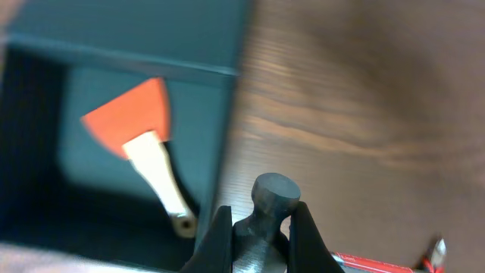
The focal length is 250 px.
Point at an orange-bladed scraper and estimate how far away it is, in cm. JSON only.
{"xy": [129, 123], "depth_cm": 27.9}
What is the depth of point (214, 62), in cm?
20.6
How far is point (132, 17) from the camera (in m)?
0.22
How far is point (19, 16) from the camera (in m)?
0.21
